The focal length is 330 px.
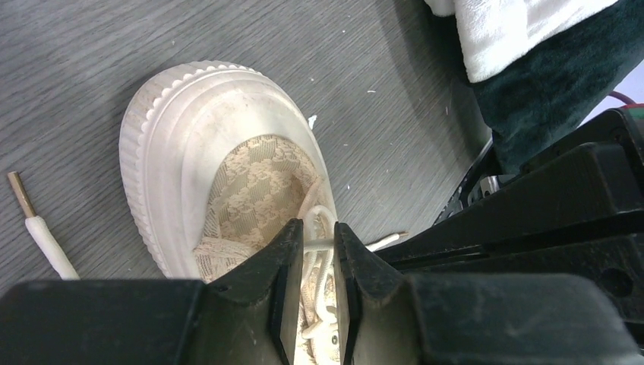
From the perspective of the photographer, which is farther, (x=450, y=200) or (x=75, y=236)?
(x=450, y=200)

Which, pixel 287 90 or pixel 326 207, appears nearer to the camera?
pixel 326 207

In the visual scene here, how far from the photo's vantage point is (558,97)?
273 millimetres

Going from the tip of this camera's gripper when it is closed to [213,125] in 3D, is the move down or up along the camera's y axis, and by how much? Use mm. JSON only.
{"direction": "up", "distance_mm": 40}

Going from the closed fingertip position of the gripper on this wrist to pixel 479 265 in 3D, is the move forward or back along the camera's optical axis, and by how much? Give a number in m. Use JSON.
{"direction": "back", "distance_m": 0.028}

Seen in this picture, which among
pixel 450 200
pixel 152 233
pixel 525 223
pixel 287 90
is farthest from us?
pixel 450 200

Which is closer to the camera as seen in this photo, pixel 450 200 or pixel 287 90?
pixel 287 90

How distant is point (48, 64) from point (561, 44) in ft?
1.027

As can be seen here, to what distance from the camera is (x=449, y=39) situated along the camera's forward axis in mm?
322

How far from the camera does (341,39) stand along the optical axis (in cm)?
22.6

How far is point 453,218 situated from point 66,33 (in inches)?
6.73

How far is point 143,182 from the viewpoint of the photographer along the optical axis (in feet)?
0.417

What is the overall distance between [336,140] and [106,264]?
15.8 cm

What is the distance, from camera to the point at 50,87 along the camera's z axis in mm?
128

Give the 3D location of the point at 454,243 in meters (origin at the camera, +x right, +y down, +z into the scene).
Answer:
(0.053, 0.023, 0.130)

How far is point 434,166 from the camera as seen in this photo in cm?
34.3

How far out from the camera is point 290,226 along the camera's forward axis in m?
0.128

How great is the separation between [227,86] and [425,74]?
0.230m

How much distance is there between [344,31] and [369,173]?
0.359ft

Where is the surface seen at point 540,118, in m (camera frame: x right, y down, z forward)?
(0.192, -0.058, 0.286)

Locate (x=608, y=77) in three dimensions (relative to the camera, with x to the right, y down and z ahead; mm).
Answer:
(234, -88, 265)

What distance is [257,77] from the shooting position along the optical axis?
139mm

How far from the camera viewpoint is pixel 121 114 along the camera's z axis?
0.146 metres

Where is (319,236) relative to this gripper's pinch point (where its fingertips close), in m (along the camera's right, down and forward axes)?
(0.001, 0.008, 0.011)

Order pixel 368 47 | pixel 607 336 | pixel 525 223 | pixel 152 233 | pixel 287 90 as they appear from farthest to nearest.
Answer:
pixel 368 47 → pixel 287 90 → pixel 152 233 → pixel 525 223 → pixel 607 336

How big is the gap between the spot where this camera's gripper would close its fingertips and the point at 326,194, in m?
0.032

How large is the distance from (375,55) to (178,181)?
0.623ft
